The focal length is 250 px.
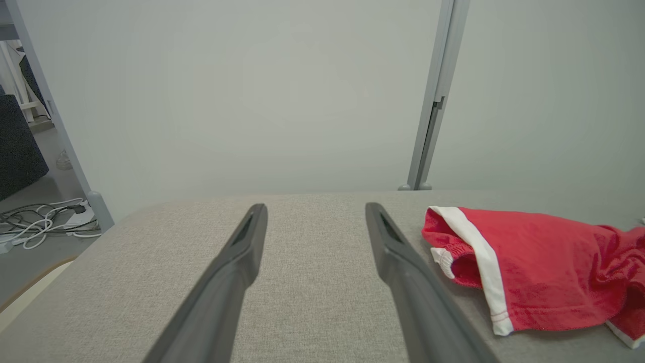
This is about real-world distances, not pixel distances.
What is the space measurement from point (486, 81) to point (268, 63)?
0.58 meters

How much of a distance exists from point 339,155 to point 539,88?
1.941ft

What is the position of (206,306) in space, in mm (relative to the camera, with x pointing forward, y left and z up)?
(60, 28, -28)

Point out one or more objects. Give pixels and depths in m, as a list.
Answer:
- floor (46, 189): 1.282 m

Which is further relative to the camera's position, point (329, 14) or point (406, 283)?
point (329, 14)

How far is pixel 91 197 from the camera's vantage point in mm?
730

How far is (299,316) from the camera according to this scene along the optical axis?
0.23 m

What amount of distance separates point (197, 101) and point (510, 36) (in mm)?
816

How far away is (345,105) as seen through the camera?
0.66 metres

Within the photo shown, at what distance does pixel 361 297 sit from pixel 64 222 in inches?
54.16

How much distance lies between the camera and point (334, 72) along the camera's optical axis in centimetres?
61.5

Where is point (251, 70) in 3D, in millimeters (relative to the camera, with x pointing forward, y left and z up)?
(601, 172, 305)

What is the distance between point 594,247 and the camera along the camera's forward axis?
20.9 cm

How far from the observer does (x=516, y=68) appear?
2.088 ft

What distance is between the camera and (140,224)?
388 millimetres

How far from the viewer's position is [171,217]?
0.40 m

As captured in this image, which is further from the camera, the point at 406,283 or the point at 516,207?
the point at 516,207

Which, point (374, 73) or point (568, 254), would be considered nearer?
point (568, 254)
